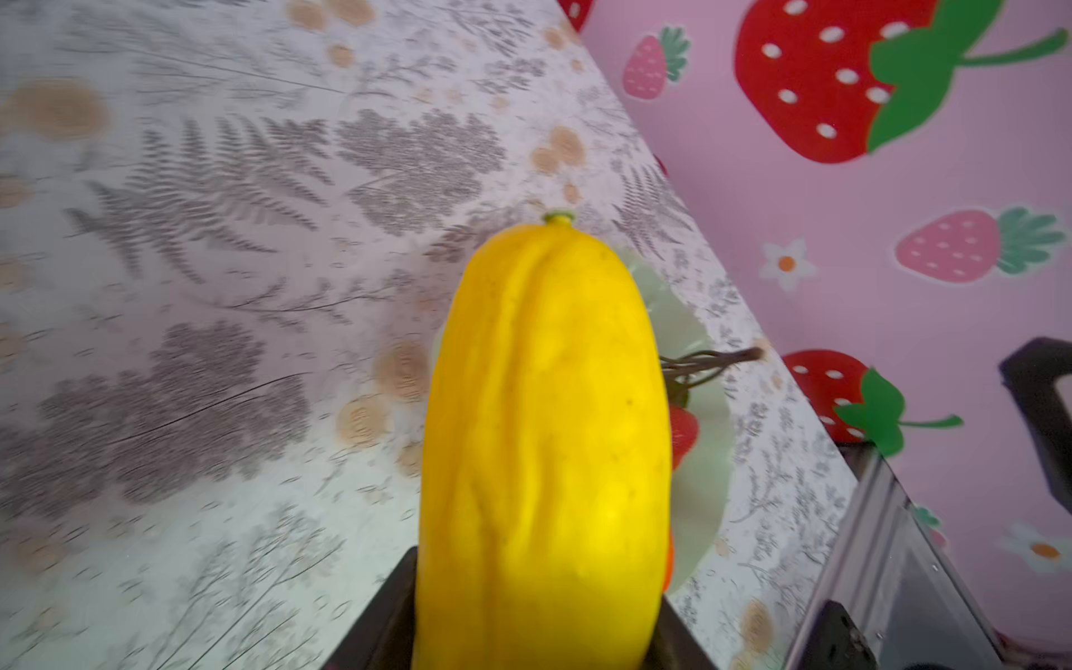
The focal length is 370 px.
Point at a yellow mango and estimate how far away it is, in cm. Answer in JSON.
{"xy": [545, 487], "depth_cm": 6.2}
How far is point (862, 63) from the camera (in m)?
0.326
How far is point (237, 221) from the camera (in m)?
0.240
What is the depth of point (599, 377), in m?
0.068
